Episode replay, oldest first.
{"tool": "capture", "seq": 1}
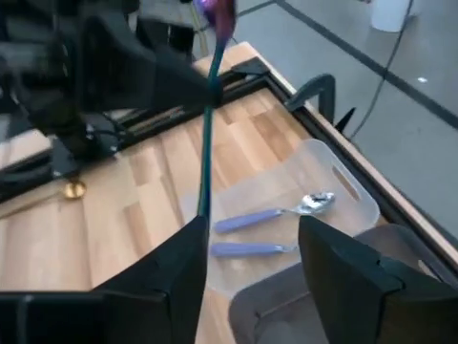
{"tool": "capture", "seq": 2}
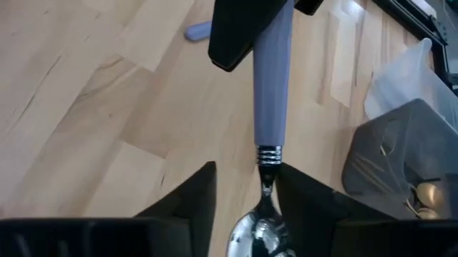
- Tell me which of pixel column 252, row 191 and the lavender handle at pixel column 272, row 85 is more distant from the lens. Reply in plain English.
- It's pixel column 252, row 191.
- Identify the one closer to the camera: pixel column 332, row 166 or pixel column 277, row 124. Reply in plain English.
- That would be pixel column 277, row 124.
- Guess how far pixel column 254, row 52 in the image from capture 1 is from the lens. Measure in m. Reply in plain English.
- It's 0.685m away.
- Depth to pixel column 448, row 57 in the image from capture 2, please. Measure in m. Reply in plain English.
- Estimated at 0.534m.
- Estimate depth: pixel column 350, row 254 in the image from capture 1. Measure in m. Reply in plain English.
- Maybe 0.076m.
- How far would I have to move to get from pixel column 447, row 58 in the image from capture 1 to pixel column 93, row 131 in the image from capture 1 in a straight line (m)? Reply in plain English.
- Close to 2.022m.
